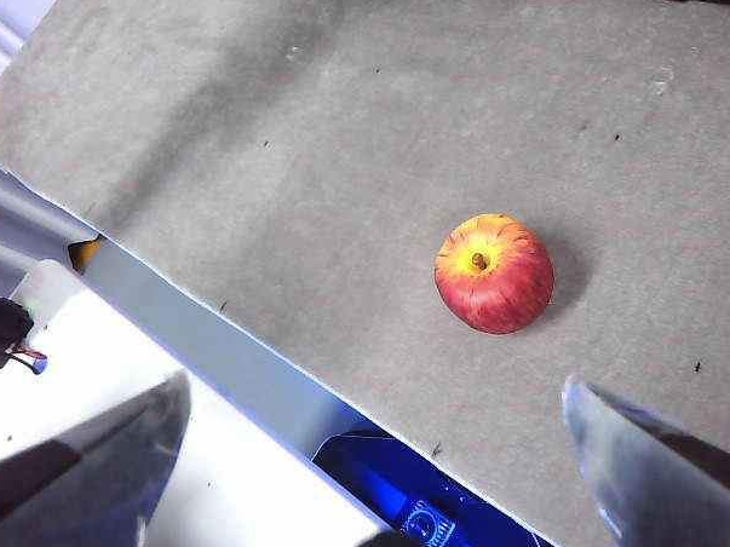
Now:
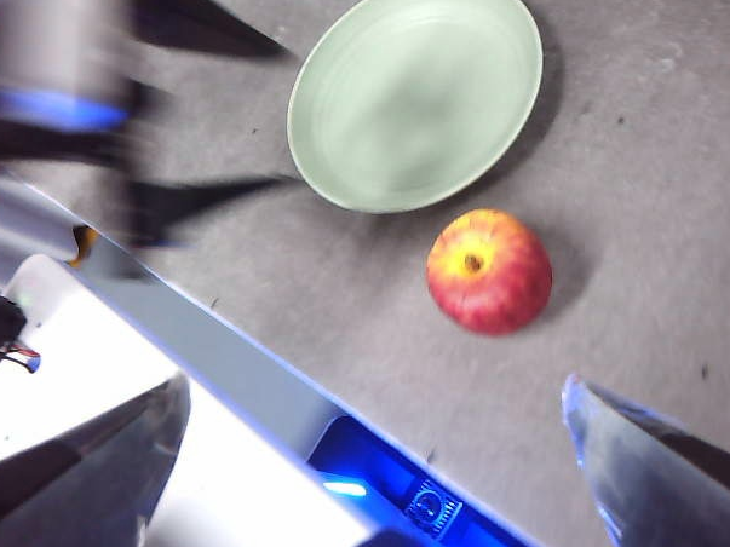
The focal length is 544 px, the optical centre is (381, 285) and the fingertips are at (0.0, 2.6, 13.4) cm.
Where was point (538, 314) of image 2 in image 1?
[540, 312]
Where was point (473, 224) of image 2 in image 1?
[481, 226]
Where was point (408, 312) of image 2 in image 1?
[414, 314]
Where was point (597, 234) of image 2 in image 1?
[595, 240]
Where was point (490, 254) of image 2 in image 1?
[497, 253]
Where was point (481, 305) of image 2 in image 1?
[488, 301]
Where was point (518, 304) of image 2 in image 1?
[523, 301]
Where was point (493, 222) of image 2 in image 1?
[499, 224]
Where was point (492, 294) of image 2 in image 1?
[499, 290]
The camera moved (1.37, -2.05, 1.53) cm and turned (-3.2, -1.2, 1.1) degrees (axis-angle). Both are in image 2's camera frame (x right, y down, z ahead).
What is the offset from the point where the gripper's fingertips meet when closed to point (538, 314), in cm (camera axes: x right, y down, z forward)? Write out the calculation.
Match in image 1: (540, 312)
Lens distortion: small
Without the rotation = (540, 312) rotated by (3.2, 1.2, -1.1) degrees = (552, 278)
Shift in y = 278 − 314 = -36 px
Pixels from centre = 278 − 285 = -7 px
Depth = (focal length × move down − pixels from centre × move ahead) / shift = (544 × (-2.05) − (-7) × 1.53) / (-36) = (-1115.2 − (-10.71)) / (-36) = -1104.49 / (-36) = 30.7 cm
Right of the camera = (x − centre x) × depth / focal length = (538 − 381) × 30.7 / 544 = 8.9 cm
Down from the camera = (y − centre y) × depth / focal length = (314 − 285) × 30.7 / 544 = 1.6 cm
From the fingertips = (right, down, depth) − fingertips = (8.9, 1.6, 30.7) − (0.0, 2.6, 13.4) = (8.9, -1.0, 17.3) cm
Between the fingers? no
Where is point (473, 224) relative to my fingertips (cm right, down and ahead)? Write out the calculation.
Match in image 1: (481, 226)
Lens distortion: small
Without the rotation = (481, 226) rotated by (3.2, 1.2, -1.1) degrees = (492, 193)
Shift in y = 193 − 224 = -31 px
Pixels from centre = 193 − 285 = -92 px
Depth = (focal length × move down − pixels from centre × move ahead) / shift = (544 × (-2.05) − (-92) × 1.53) / (-31) = (-1115.2 − (-140.76)) / (-31) = -974.44 / (-31) = 31.4 cm
Right of the camera = (x − centre x) × depth / focal length = (473 − 381) × 31.4 / 544 = 5.3 cm
Down from the camera = (y − centre y) × depth / focal length = (224 − 285) × 31.4 / 544 = -3.5 cm
From the fingertips = (right, down, depth) − fingertips = (5.3, -3.5, 31.4) − (0.0, 2.6, 13.4) = (5.3, -6.1, 18.0) cm
Between the fingers? no
